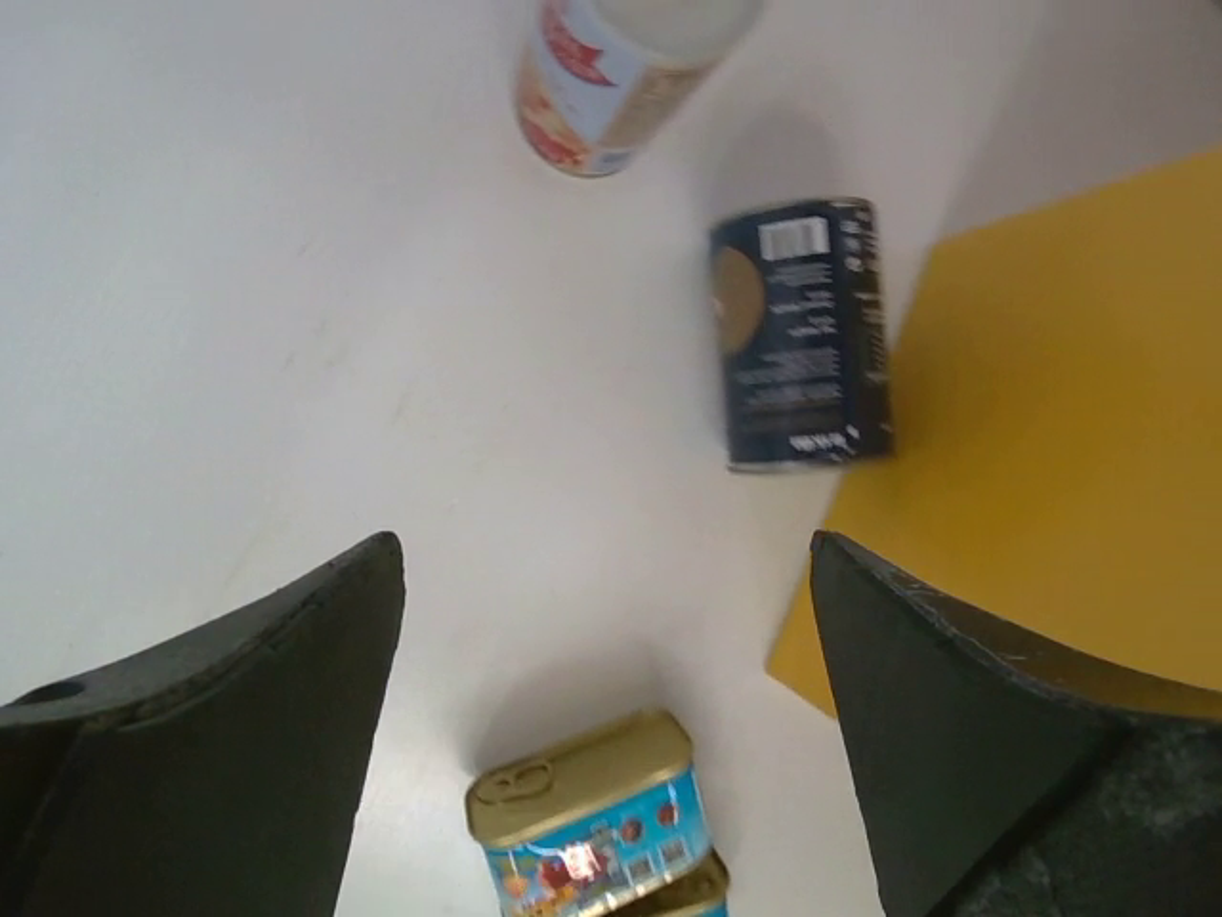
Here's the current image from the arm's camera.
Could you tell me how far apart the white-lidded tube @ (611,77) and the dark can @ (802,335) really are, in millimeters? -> Roughly 120 mm
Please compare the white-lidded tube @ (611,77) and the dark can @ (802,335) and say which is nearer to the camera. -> The white-lidded tube
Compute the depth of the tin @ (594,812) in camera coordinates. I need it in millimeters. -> Roughly 300 mm
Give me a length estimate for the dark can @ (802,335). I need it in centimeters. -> Roughly 10.4 cm
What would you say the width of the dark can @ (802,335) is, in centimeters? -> Roughly 6.8 cm
